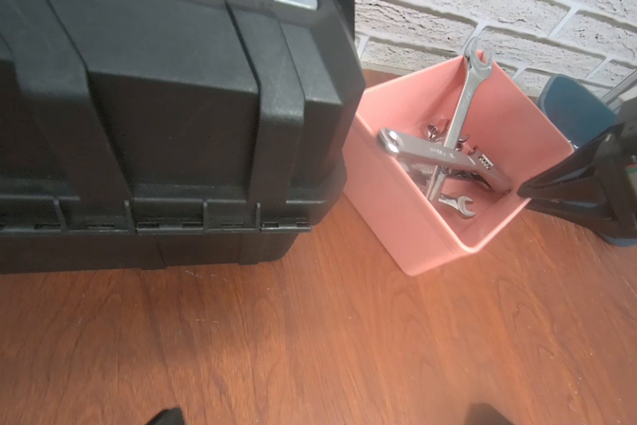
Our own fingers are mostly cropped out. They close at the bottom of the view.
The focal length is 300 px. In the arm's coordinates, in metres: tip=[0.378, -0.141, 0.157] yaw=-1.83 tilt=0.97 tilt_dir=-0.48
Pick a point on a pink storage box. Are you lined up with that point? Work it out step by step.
Pink storage box: pixel (425, 236)
Going straight down, the gripper lands at: (270, 407)
Offset right in the image ≈ 0.114 m
Offset up in the image ≈ 0.120 m
Image right, in the arm's axes = (cos(yaw), sin(yaw)) = (cos(-1.83), sin(-1.83)) = (-0.256, -0.967)
Image up, in the arm's axes = (-sin(yaw), cos(yaw)) = (0.967, -0.256)
Move = offset right × image right + offset up × image up = 0.114 × (-0.256, -0.967) + 0.120 × (0.967, -0.256) = (0.087, -0.141) m
New position = tip + move = (0.378, -0.141) + (0.087, -0.141) = (0.465, -0.282) m
Length of the move = √(0.087² + (-0.141)²) = 0.166 m
Lined up (within 0.02 m)? 0.166 ≥ 0.02, so no
